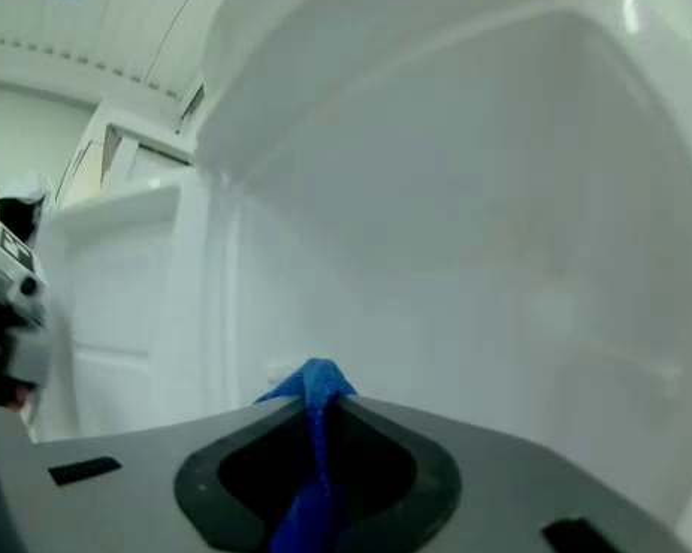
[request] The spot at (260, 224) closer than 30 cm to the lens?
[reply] Yes.
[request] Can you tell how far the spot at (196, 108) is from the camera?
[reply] The camera is separated from the spot at (196, 108) by 197 cm.
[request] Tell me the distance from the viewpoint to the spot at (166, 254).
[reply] The spot at (166, 254) sits 18 cm from the camera.
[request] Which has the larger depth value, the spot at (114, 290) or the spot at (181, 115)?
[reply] Ranking the spot at (114, 290) and the spot at (181, 115) by depth, the farther comes out as the spot at (181, 115).
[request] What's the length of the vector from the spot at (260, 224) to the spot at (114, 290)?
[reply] The estimated distance from the spot at (114, 290) to the spot at (260, 224) is 19 cm.
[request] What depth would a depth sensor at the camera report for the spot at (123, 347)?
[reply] The spot at (123, 347) appears at a camera distance of 16 cm.
